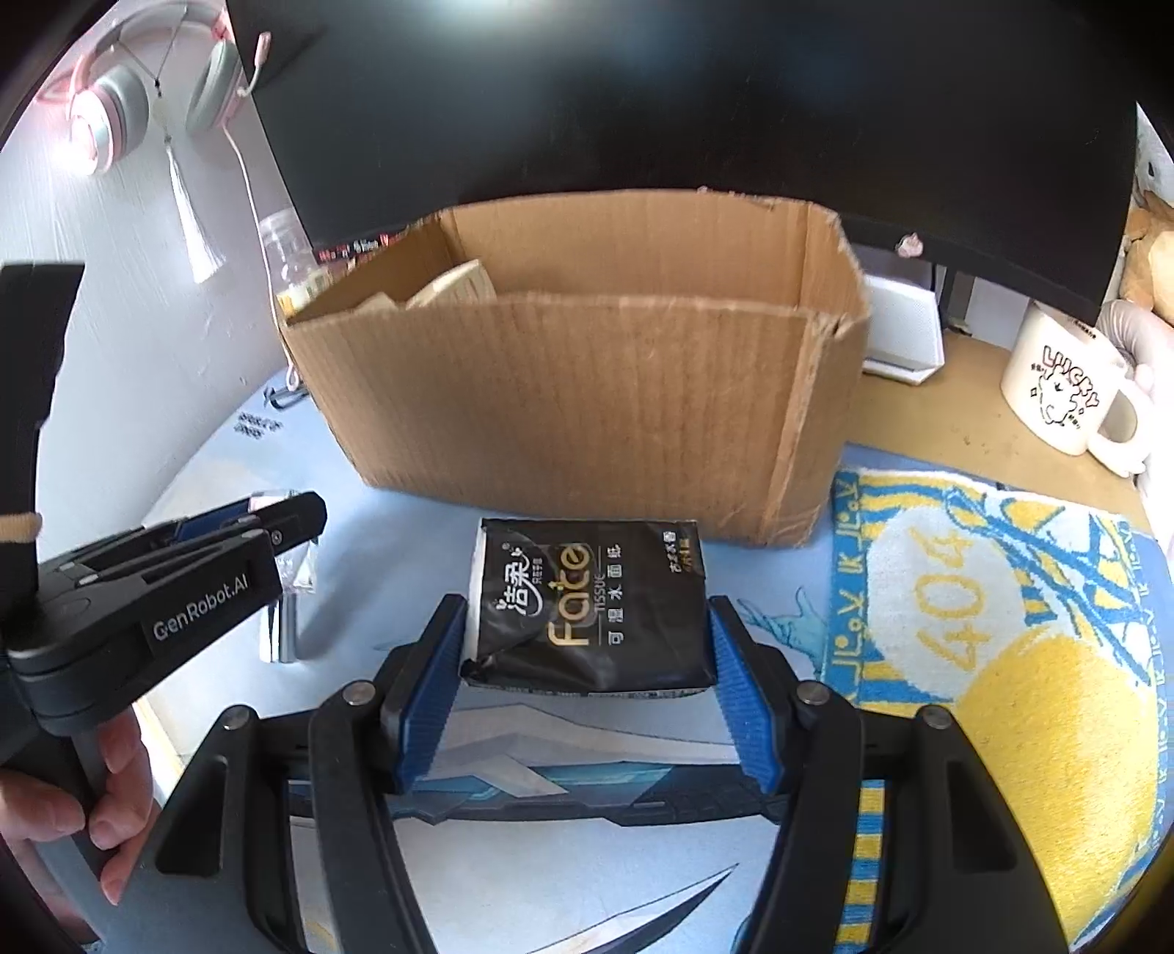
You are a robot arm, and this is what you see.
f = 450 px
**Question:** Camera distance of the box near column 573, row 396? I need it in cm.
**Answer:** Looks like 13.4 cm.

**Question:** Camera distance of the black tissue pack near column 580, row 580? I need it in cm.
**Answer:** Looks like 11.4 cm.

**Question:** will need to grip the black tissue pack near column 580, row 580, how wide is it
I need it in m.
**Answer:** Looks like 0.058 m.

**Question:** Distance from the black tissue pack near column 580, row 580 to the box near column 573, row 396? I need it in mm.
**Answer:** 55 mm

